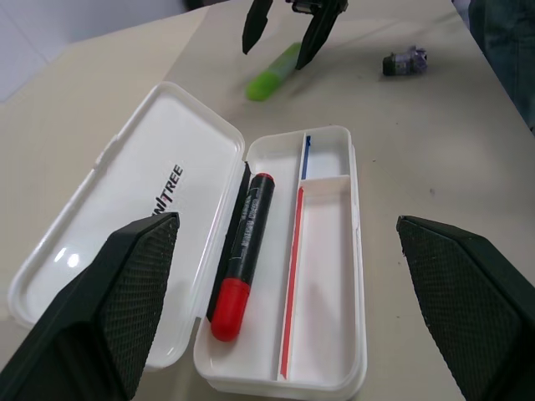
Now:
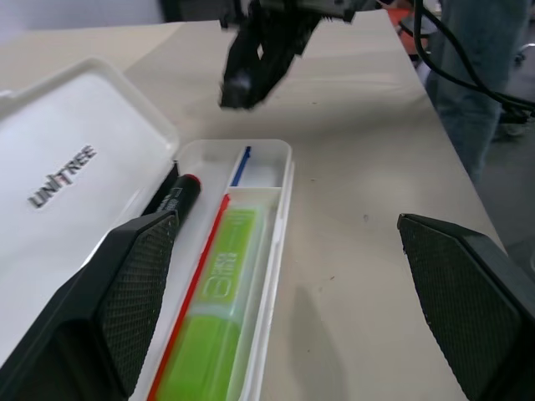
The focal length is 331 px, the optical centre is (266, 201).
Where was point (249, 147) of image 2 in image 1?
[309, 136]
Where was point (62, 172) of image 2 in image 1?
[164, 192]
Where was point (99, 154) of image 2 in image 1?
[185, 169]
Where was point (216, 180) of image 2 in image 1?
[286, 173]
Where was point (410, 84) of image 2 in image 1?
[458, 36]
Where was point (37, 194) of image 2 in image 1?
[153, 216]
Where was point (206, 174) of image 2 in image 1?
[275, 168]
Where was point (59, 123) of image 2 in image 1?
[152, 150]
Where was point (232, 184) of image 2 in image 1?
[302, 176]
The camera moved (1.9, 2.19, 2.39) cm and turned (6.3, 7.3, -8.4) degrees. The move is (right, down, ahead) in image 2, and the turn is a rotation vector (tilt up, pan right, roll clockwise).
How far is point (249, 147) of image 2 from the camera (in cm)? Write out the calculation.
In image 1: (309, 136)
Lens distortion: small
With the camera's turn undone = (309, 136) rotated by (-6.3, -7.3, 8.4) degrees = (273, 177)
Parallax in y = 177 - 147 = 30 px
Pixels from centre = 177 - 201 = -24 px
Depth = (focal length * move down - pixels from centre * move ahead) / parallax = (331 * 2.19 - (-24) * 2.39) / 30 = (724.89 - (-57.36)) / 30 = 782.25 / 30 = 26.1 cm
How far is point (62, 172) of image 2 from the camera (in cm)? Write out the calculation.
In image 1: (164, 192)
Lens distortion: small
With the camera's turn undone = (164, 192) rotated by (-6.3, -7.3, 8.4) degrees = (116, 210)
Parallax in x = 116 - 62 = 54 px
Pixels from centre = 116 - 266 = -150 px
Depth = (focal length * move right - pixels from centre * move ahead) / parallax = (331 * 1.9 - (-150) * 2.39) / 54 = (628.9 - (-358.5)) / 54 = 987.4 / 54 = 18.3 cm
